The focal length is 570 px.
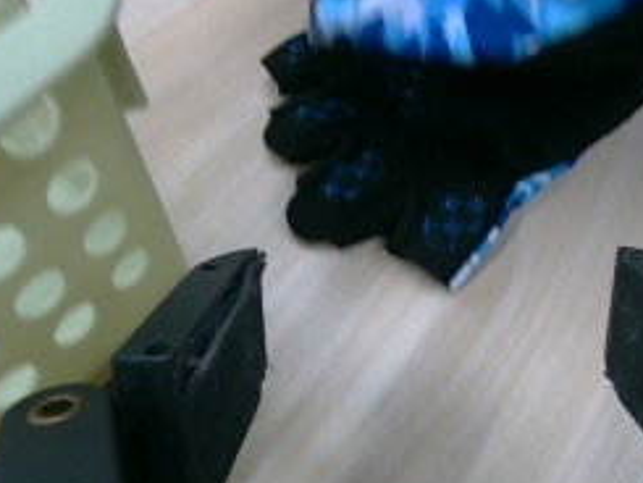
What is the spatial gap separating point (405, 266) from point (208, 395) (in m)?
0.084

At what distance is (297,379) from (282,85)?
8.8 cm

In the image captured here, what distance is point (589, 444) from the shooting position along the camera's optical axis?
12.0 cm

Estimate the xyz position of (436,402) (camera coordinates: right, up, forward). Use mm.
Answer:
(26, -37, 127)

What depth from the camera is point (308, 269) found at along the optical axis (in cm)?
14.6

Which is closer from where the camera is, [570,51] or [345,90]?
[570,51]

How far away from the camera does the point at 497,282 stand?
0.464 feet

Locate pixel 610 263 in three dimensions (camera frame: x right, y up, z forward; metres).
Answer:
(0.076, -0.006, 0.142)

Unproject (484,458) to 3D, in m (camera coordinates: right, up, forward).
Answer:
(0.036, -0.047, 0.121)

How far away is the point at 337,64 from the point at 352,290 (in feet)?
0.233

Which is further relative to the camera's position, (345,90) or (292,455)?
(345,90)

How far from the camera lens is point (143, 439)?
0.065m

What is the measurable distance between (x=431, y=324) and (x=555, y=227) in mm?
45

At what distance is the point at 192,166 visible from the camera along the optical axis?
16.4cm

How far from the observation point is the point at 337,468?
0.122 metres

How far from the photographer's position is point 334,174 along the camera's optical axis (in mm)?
153

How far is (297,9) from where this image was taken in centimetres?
19.5

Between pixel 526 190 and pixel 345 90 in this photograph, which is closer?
pixel 526 190

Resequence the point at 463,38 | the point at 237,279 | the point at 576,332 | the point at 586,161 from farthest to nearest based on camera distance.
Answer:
the point at 586,161 → the point at 576,332 → the point at 463,38 → the point at 237,279

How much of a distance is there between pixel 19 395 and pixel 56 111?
60 millimetres

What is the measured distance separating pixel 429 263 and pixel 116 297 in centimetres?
7.1

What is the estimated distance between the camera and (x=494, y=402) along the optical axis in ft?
0.415

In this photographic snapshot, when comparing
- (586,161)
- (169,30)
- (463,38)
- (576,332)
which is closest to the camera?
(463,38)
